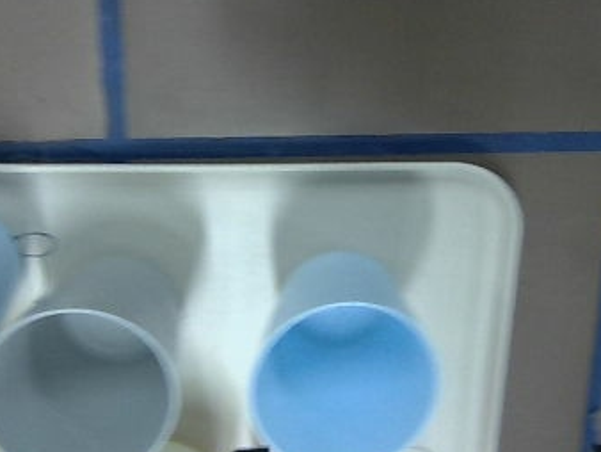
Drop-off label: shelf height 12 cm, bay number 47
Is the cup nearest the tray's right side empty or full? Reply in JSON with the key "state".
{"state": "empty"}
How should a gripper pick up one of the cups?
Grip it gently by the rim or sides and lift it straight up so it doesn't knock its neighbours.
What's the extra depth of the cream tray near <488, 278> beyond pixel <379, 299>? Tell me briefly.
It's 7.2 centimetres farther away.
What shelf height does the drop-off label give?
12 cm
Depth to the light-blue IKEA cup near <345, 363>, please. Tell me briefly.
I'd estimate 39.4 centimetres.
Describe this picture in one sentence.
Seen from above, blue and grey cups sit on a cream tray with rounded corners, on a brownish-grey surface marked with strips of blue tape.
